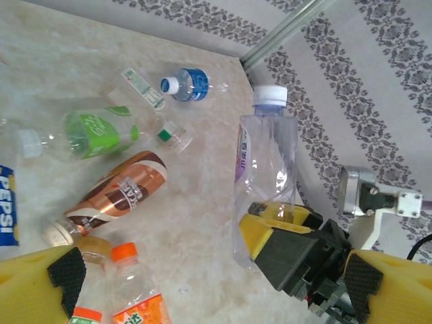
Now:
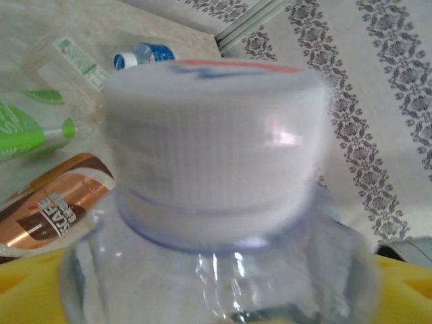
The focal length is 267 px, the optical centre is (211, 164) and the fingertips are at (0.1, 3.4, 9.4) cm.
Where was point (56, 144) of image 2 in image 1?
[125, 145]
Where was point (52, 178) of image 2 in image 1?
[125, 167]
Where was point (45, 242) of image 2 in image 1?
[122, 212]
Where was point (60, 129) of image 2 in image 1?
[129, 134]
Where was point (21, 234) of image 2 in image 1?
[109, 205]
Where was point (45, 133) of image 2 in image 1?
[120, 136]
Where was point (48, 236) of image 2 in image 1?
[125, 208]
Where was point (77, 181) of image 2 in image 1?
[142, 170]
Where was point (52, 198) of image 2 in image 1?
[126, 180]
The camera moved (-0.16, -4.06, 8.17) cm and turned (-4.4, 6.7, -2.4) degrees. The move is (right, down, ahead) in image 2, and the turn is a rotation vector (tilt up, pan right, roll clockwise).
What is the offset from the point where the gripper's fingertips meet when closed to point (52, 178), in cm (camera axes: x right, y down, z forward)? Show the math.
Same point in image 1: (125, 167)
Lens distortion: small
With the camera's turn undone = (125, 167) rotated by (4.4, -6.7, 2.4) degrees = (89, 142)
Disparity in x = 89 - 52 = 37 px
Pixels from centre = 89 - 211 = -122 px
Depth = (focal length · move right - pixels from centre · move ahead) / disparity = (267 · (-0.16) - (-122) · 8.17) / 37 = (-42.72 - (-996.74)) / 37 = 954.02 / 37 = 25.8 cm
Right of the camera ≈ -15.6 cm
Down from the camera ≈ 1.4 cm
Offset = (right, down, depth) - fingertips = (-15.6, 1.4, 25.8) - (0.1, 3.4, 9.4) = (-15.7, -2.0, 16.4) cm
If I closed now, would that point be between the fingertips? no
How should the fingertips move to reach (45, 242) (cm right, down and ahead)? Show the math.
Same point in image 1: (122, 212)
Lens distortion: small
With the camera's turn undone = (122, 212) rotated by (4.4, -6.7, 2.4) degrees = (85, 188)
Disparity in y = 188 - 242 = -54 px
Pixels from centre = 188 - 164 = 24 px
Depth = (focal length · move down - pixels from centre · move ahead) / disparity = (267 · (-4.06) - 24 · 8.17) / (-54) = (-1084.02 - 196.08) / (-54) = -1280.1 / (-54) = 23.7 cm
Right of the camera ≈ -15.0 cm
Down from the camera ≈ 7.1 cm
Offset = (right, down, depth) - fingertips = (-15.0, 7.1, 23.7) - (0.1, 3.4, 9.4) = (-15.1, 3.7, 14.3) cm
If I closed now, would that point be between the fingertips? no
